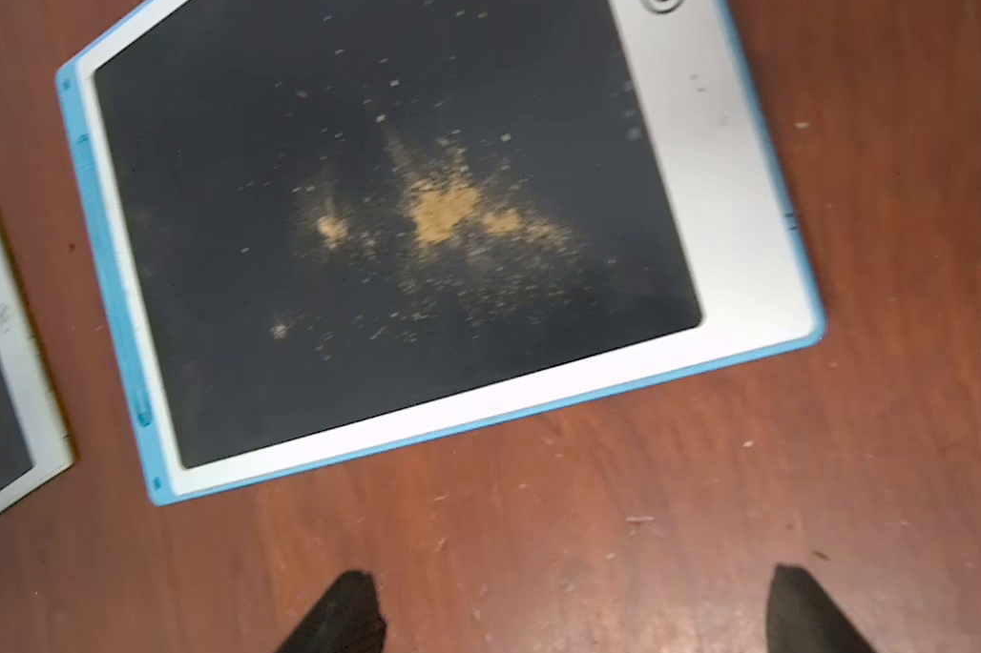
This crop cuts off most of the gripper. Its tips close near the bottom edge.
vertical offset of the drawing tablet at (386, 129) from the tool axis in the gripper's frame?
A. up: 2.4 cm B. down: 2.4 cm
A
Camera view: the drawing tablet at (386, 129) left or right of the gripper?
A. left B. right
A
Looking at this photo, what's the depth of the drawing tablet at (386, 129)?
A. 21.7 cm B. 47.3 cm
A
